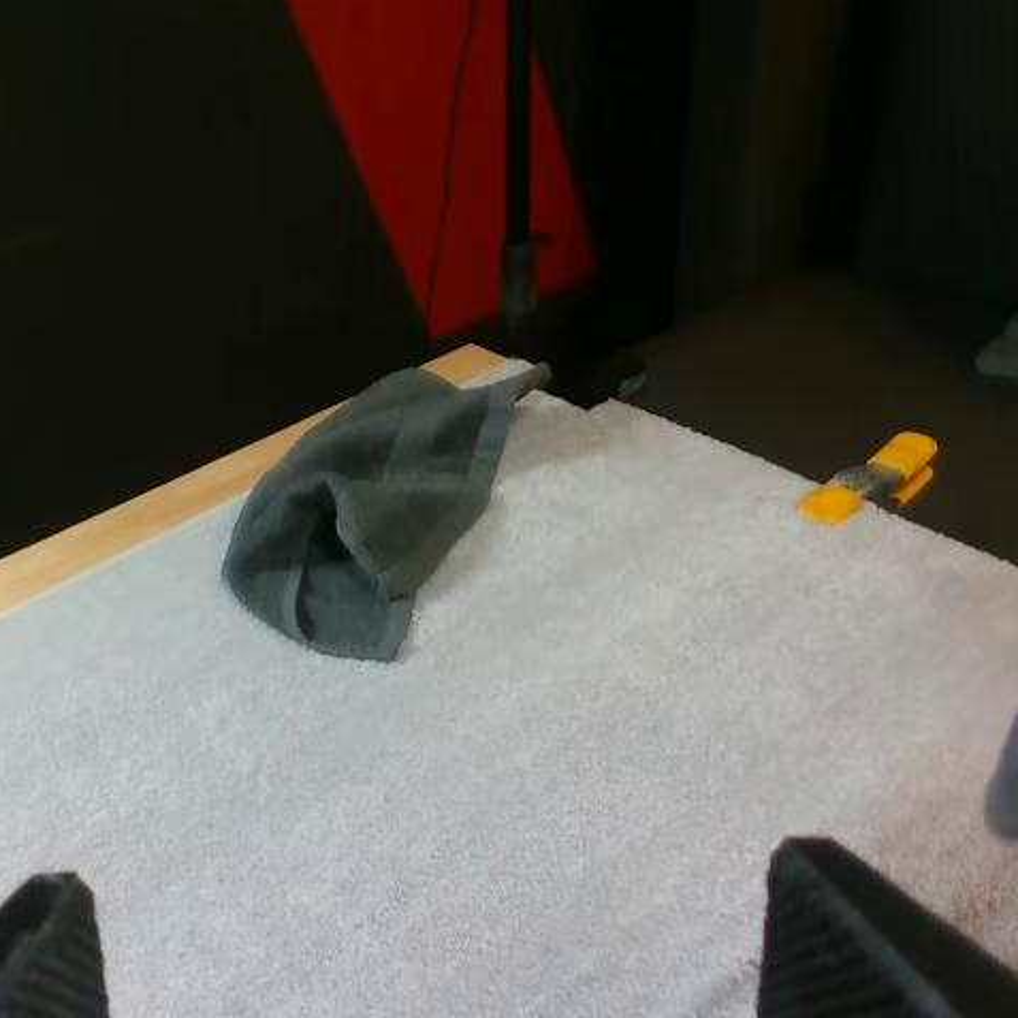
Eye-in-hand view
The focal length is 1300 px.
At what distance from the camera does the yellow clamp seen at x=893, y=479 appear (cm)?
80.2 cm
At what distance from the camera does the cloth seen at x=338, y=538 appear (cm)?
71.5 cm
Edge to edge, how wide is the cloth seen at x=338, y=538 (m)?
0.109 m
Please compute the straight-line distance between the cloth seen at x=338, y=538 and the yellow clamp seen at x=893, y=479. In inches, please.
13.8 in
